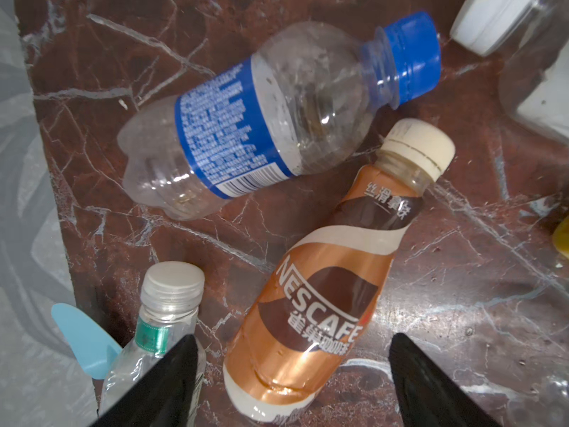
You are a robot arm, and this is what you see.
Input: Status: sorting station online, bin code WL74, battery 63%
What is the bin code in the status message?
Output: The bin code is WL74.
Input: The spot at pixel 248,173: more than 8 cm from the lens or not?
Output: yes
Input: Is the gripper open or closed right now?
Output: The gripper is open.
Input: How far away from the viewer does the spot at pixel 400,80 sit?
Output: 9.6 cm
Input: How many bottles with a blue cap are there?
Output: Just one
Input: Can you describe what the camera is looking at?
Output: Several plastic bottles are lying on a dark reddish-brown marble-patterned surface with pale veins. A brown and orange Nescafe bottle is near the middle, with other clear bottles around it and a light blue plastic piece to the left. Some translucent plastic sheeting runs along the left edge.
